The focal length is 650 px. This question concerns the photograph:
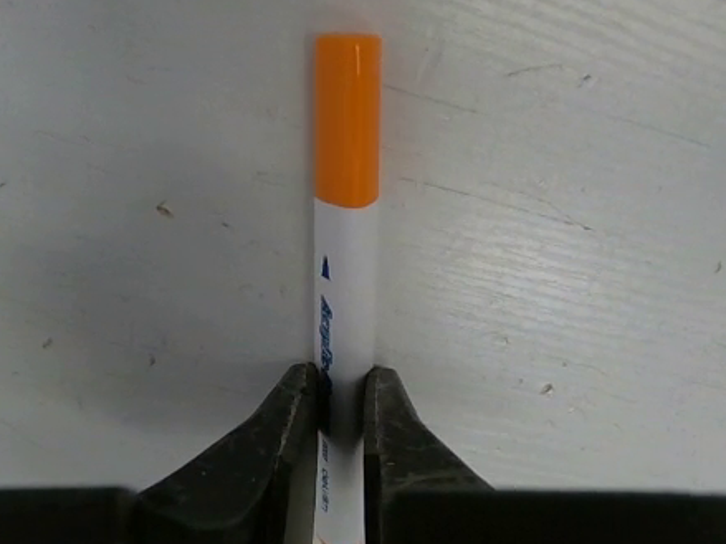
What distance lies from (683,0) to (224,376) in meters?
0.120

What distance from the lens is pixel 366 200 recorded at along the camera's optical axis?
12.8cm

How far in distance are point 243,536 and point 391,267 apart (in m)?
0.085

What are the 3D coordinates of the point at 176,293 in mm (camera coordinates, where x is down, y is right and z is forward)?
(5, -40, 140)

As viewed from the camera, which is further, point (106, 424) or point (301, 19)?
point (106, 424)

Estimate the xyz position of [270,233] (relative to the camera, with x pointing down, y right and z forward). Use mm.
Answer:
(-8, -19, 136)

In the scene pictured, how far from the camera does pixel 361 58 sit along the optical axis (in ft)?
0.385

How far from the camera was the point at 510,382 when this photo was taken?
0.150 m

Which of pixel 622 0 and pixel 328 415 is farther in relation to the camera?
pixel 328 415

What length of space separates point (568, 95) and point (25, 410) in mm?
138

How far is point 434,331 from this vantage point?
14.5 centimetres

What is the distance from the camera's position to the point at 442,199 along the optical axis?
0.134 metres

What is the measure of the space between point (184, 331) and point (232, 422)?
0.085 feet

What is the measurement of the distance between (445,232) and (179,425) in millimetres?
77

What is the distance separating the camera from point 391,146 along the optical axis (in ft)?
0.424

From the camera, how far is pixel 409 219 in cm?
13.5

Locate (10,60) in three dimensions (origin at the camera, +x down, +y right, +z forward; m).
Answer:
(-0.039, -0.065, 0.122)

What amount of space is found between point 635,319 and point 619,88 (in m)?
0.051

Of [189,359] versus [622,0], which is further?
[189,359]

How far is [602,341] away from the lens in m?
0.146

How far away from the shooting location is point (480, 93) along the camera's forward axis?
0.413 feet
